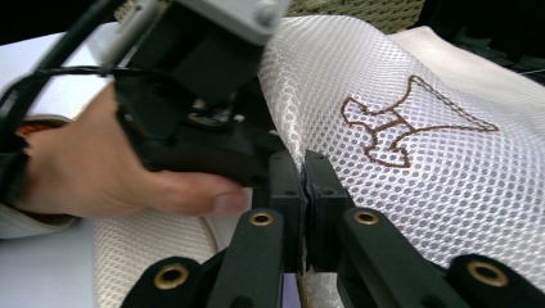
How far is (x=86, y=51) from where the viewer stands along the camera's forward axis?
355 mm

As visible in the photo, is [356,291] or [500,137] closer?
[356,291]

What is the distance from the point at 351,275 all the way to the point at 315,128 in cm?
10.8

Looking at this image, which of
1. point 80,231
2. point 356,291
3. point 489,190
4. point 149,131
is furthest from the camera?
point 80,231

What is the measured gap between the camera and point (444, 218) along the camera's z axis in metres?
0.140

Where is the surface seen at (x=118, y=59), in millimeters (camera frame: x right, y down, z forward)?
(-61, -38, 111)

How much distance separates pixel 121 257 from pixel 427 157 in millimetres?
205

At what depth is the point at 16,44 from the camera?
353 mm

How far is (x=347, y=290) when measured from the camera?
70mm

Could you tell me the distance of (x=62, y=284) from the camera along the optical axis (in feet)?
0.587

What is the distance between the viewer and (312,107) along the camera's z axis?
172mm

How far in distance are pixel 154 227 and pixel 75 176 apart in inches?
2.83

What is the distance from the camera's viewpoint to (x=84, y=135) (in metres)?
0.137

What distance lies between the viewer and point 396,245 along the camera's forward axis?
61 millimetres

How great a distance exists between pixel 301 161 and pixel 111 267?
0.152 metres

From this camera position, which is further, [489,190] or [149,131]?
[489,190]

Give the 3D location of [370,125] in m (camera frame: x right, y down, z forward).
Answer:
(0.064, -0.019, 0.179)
